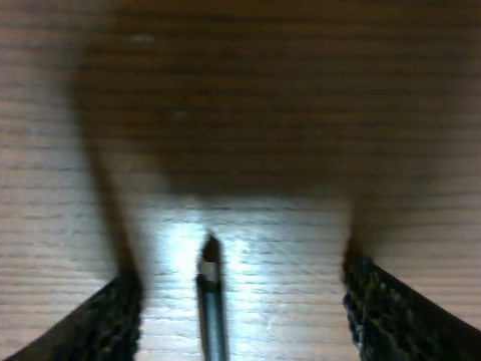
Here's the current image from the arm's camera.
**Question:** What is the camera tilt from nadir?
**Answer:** 25°

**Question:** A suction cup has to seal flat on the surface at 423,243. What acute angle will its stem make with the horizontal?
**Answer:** 90°

